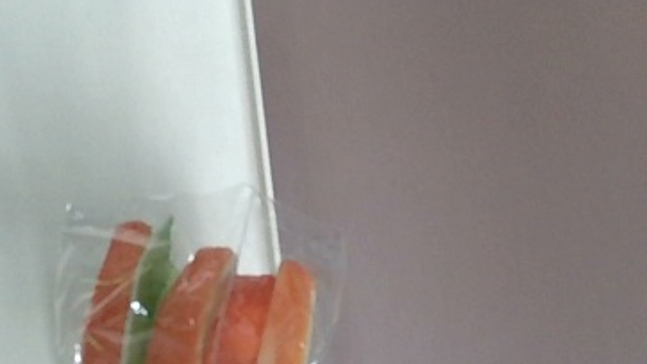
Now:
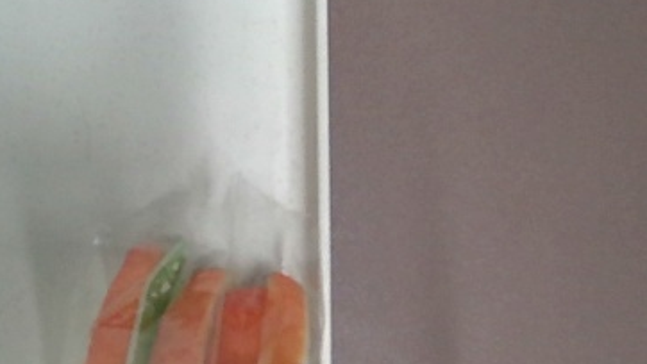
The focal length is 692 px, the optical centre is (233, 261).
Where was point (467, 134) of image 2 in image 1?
[360, 127]
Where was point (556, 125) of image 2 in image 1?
[418, 115]
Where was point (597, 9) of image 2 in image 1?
[438, 38]
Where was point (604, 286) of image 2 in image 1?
[463, 214]
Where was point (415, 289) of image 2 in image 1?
[337, 228]
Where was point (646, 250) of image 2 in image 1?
[489, 189]
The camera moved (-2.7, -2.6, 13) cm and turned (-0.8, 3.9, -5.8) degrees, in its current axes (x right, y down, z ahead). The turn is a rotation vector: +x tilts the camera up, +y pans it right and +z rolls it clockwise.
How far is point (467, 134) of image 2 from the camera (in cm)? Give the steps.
Same point in image 1: (360, 127)
Lens distortion: small
Without the rotation = (360, 127) rotated by (0.8, -3.9, 5.8) degrees = (325, 130)
Shift in x = 325 - 467 = -142 px
Pixels from centre = 325 - 233 = 92 px
Depth = (focal length · move right - pixels from centre · move ahead) / shift = (692 · (-2.7) - 92 · 13) / (-142) = (-1868.4 - 1196) / (-142) = -3064.4 / (-142) = 21.6 cm
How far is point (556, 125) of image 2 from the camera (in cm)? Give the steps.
Same point in image 1: (418, 115)
Lens distortion: small
Without the rotation = (418, 115) rotated by (0.8, -3.9, 5.8) degrees = (383, 124)
Shift in x = 383 - 556 = -173 px
Pixels from centre = 383 - 233 = 150 px
Depth = (focal length · move right - pixels from centre · move ahead) / shift = (692 · (-2.7) - 150 · 13) / (-173) = (-1868.4 - 1950) / (-173) = -3818.4 / (-173) = 22.1 cm
